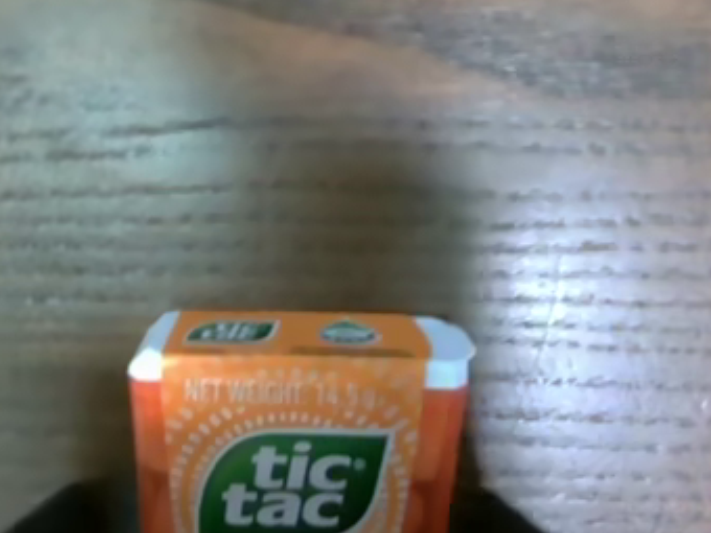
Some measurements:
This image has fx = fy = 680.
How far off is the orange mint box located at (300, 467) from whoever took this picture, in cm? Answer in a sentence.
In camera coordinates, the orange mint box located at (300, 467) has a depth of 7.6 centimeters.

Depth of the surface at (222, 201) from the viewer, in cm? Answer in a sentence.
In camera coordinates, the surface at (222, 201) has a depth of 8.4 centimeters.

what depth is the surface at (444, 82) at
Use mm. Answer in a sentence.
In camera coordinates, the surface at (444, 82) has a depth of 83 millimeters.

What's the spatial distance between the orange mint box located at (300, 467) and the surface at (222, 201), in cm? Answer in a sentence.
The vector from the orange mint box located at (300, 467) to the surface at (222, 201) has a length of 3.3 centimeters.

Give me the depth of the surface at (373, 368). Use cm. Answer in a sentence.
The surface at (373, 368) lies at roughly 7.5 centimeters from the camera.

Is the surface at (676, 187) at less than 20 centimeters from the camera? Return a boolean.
True

